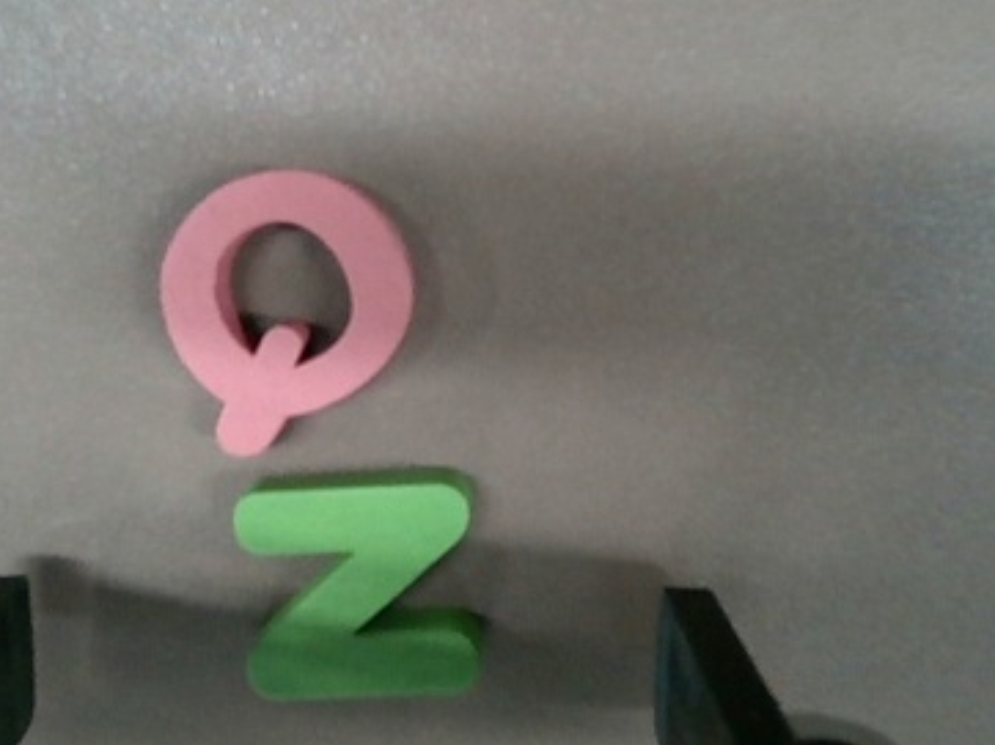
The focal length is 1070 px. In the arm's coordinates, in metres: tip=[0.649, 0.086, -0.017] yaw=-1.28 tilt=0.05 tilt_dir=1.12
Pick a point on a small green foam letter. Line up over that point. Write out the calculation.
Small green foam letter: pixel (339, 641)
Spot straight below the gripper: (345, 637)
Offset right in the image ≈ 0.001 m
Offset up in the image ≈ 0.008 m
Image right, in the arm's axes = (cos(yaw), sin(yaw)) = (cos(-1.28), sin(-1.28)) = (0.287, -0.958)
Image up, in the arm's axes = (-sin(yaw), cos(yaw)) = (0.958, 0.287)
Move = offset right × image right + offset up × image up = 0.001 × (0.287, -0.958) + 0.008 × (0.958, 0.287) = (0.008, 0.001) m
Goal = tip + move = (0.649, 0.086) + (0.008, 0.001) = (0.657, 0.087) m
Length of the move = √(0.008² + 0.001²) = 0.008 m
Lined up before the move (within 0.02 m)? 0.008 < 0.02, so yes
